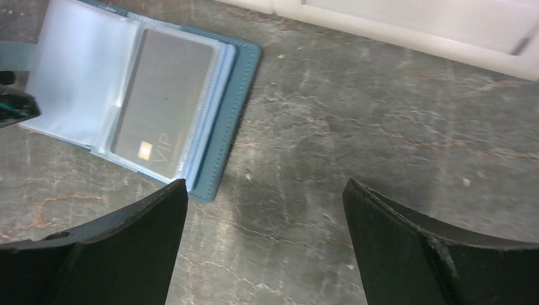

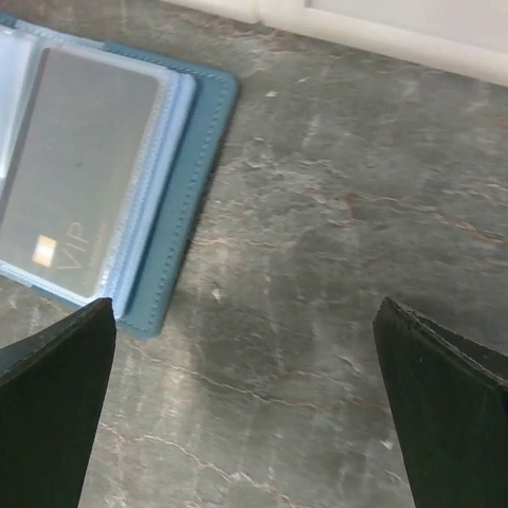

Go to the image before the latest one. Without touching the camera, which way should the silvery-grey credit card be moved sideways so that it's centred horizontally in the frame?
right
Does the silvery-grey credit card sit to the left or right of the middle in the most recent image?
left
